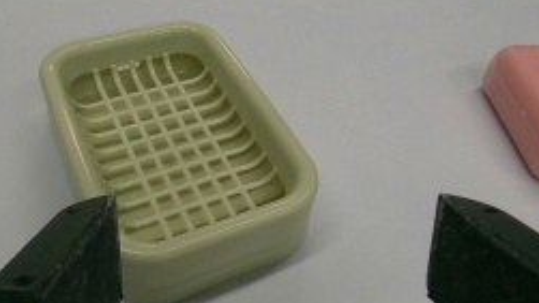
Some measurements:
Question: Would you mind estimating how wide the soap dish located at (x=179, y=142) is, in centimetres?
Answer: 8.4cm.

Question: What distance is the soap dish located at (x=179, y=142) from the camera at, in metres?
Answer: 0.205m.

